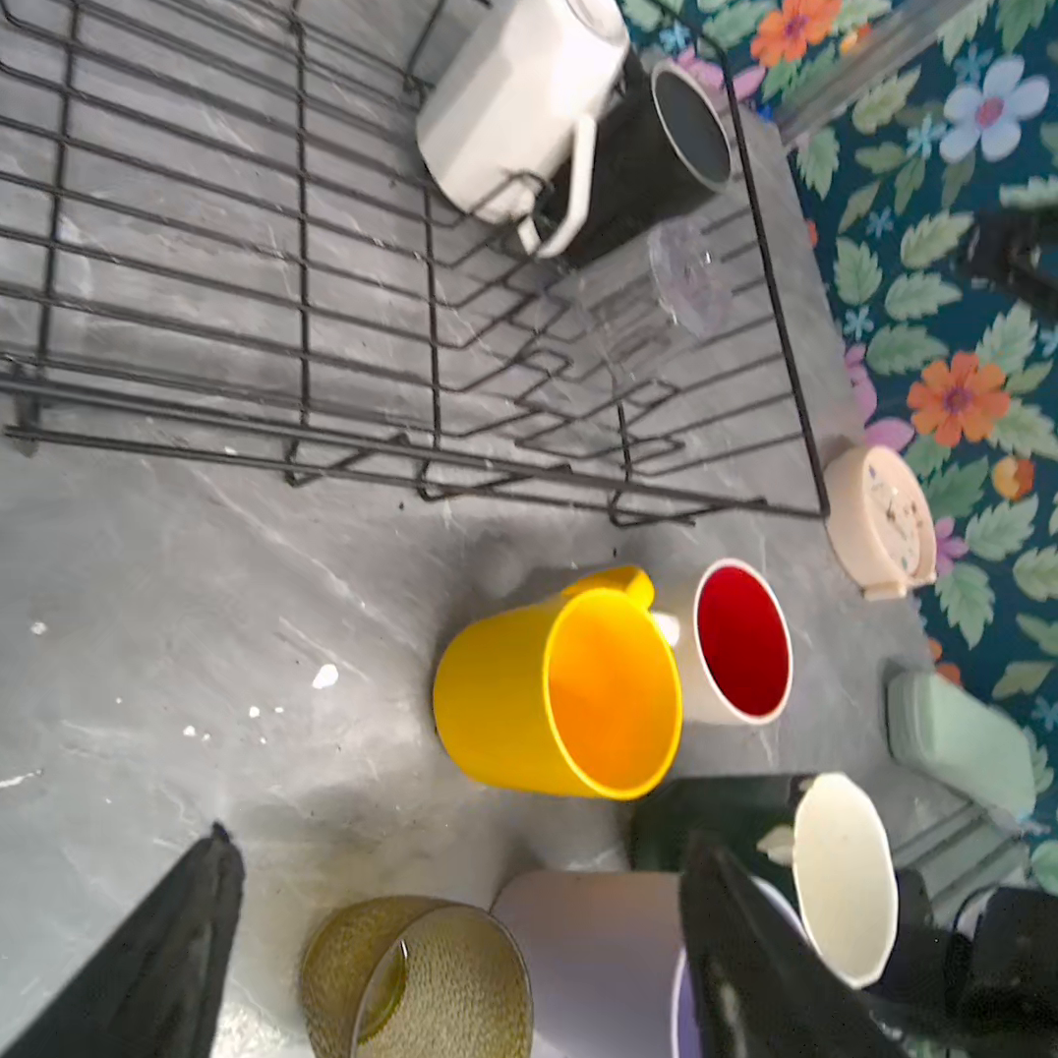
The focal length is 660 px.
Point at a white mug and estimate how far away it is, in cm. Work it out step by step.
Position in the image: (515, 103)
Opposite edges: (462, 47), (596, 135)
Size in the image = √((596 − 462)² + (135 − 47)²) = 160 px
Actual size ≈ 8.6 cm
Distance from the camera = focal length × actual size / size in the image = 660 × 8.6 / 160 = 35.5 cm
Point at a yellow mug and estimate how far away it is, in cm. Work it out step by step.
Position in the image: (588, 656)
Opposite edges: (441, 738), (677, 668)
Size in the image = √((677 − 441)² + (738 − 668)²) = 246 px
Actual size ≈ 11.6 cm
Distance from the camera = focal length × actual size / size in the image = 660 × 11.6 / 246 = 31.1 cm
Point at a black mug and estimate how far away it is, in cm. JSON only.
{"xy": [667, 160], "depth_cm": 38.0}
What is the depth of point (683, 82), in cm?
40.6
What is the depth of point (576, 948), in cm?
26.6
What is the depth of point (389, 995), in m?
0.29
